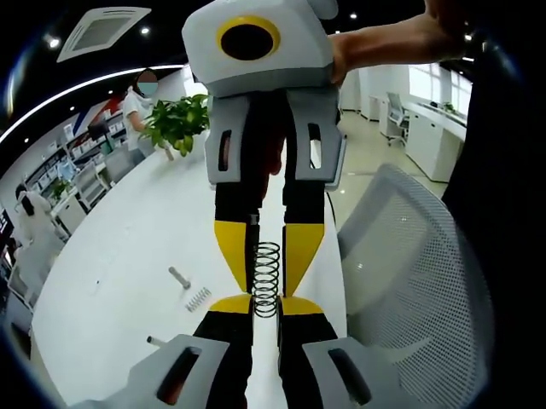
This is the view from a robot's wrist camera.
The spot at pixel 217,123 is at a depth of 10.1cm.
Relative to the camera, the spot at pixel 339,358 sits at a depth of 4.7cm.
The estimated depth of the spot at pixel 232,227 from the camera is 10.0cm.
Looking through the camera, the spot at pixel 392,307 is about 20.9cm away.
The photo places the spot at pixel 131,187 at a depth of 72.3cm.
